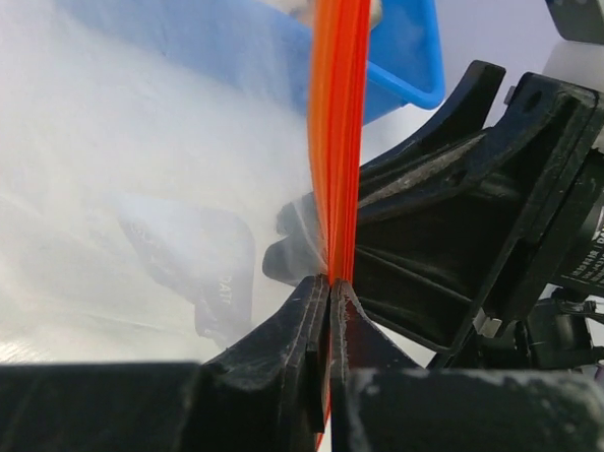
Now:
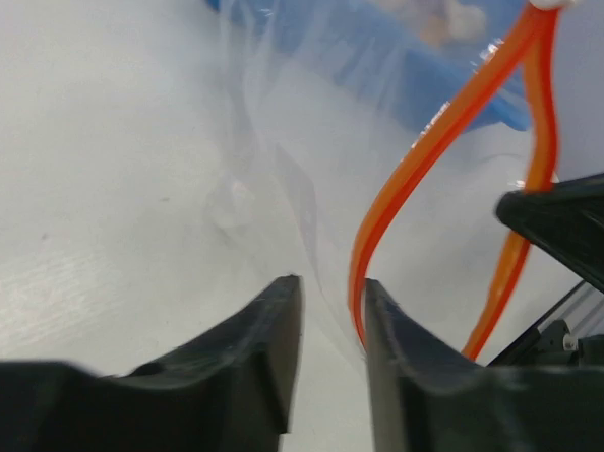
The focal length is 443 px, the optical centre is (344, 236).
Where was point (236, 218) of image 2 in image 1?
[138, 252]
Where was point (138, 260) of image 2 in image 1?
[22, 323]
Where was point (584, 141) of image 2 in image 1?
hidden
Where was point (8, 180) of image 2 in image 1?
out of view
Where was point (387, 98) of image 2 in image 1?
[290, 93]
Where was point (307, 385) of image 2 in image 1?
hidden
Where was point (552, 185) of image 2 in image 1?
moved
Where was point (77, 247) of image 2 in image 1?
out of view
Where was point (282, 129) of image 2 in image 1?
[176, 144]
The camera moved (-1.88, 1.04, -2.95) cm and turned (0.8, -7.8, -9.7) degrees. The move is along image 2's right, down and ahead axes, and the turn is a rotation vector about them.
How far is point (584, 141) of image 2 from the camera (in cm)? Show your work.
Match in image 1: hidden, so can't triangulate
Depth ≈ 70.0 cm
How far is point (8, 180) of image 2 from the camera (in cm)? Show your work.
Match in image 1: out of view, so can't triangulate
Depth ≈ 31.6 cm
